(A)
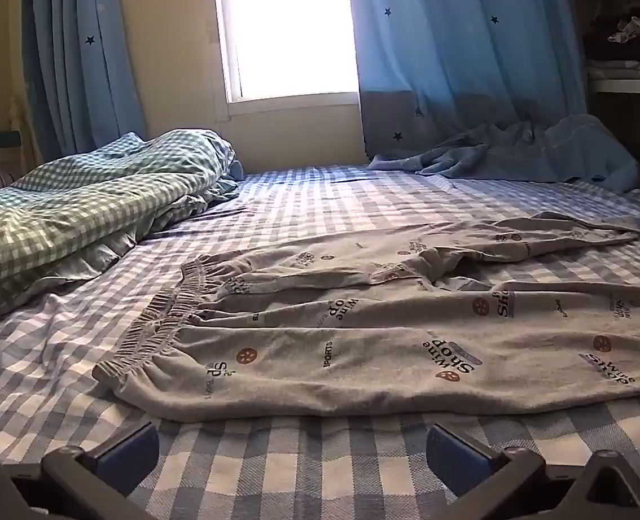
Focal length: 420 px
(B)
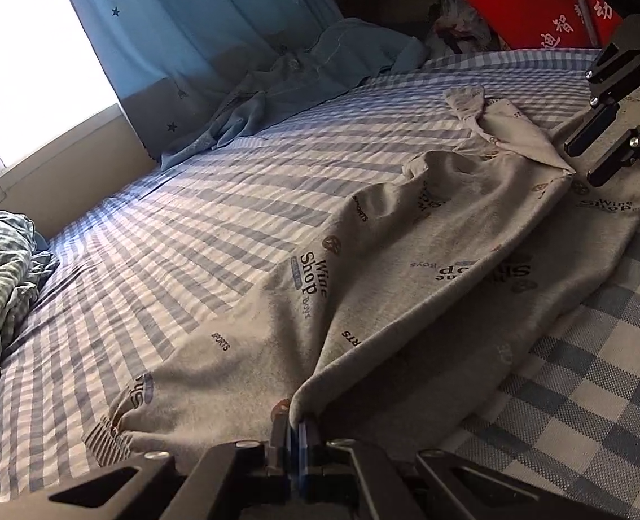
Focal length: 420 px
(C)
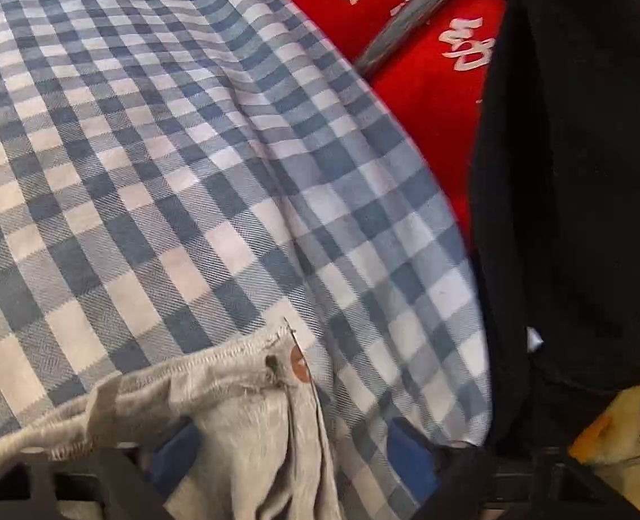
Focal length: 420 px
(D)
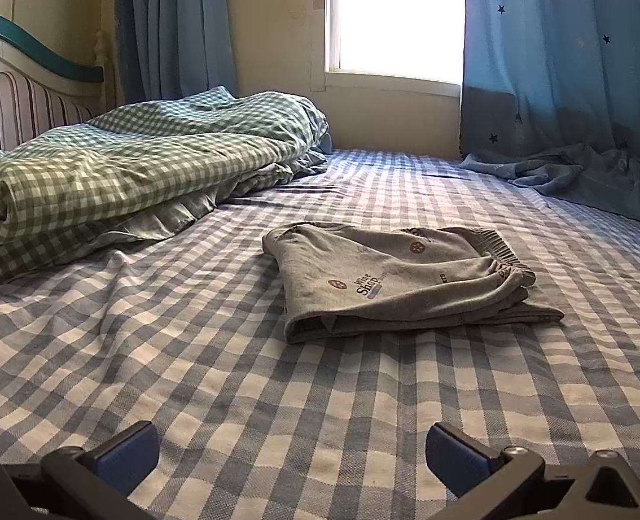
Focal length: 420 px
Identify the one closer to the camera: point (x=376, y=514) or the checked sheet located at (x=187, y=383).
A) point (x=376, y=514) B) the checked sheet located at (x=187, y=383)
A
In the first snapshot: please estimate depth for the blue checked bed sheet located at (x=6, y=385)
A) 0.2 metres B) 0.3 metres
B
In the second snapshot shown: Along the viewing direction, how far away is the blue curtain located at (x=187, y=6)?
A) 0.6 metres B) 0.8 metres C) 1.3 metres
C
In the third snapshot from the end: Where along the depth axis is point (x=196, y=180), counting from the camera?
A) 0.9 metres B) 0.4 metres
A
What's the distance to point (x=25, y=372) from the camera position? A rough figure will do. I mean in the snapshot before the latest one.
0.1 metres
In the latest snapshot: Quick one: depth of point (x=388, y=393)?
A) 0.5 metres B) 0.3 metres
B
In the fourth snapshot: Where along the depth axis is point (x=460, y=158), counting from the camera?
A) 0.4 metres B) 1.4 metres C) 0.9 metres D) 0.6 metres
B
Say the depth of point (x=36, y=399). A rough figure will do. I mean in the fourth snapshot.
0.2 metres
